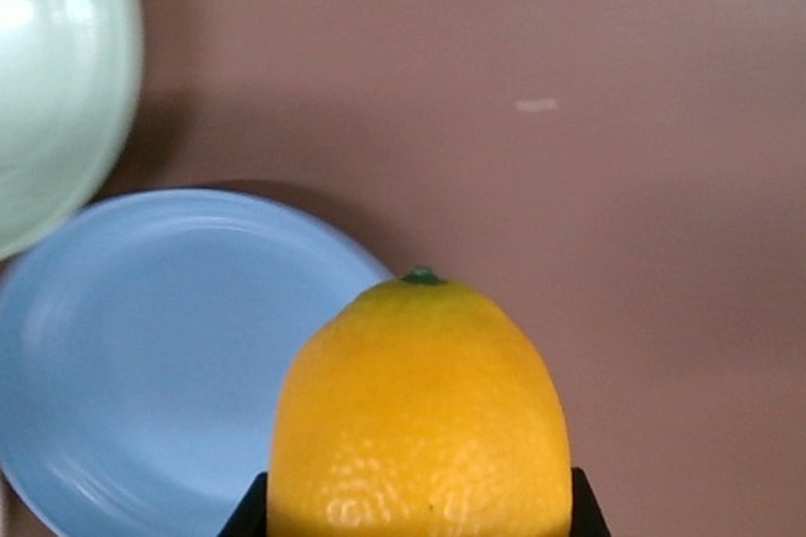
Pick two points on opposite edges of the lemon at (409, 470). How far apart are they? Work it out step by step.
True span ≈ 5.7 cm
Edges: (270, 470), (569, 470)
Span in pixels = 569 - 270 = 299 px
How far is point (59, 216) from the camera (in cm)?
26.1
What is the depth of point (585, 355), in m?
0.307
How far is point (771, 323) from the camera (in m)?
0.304
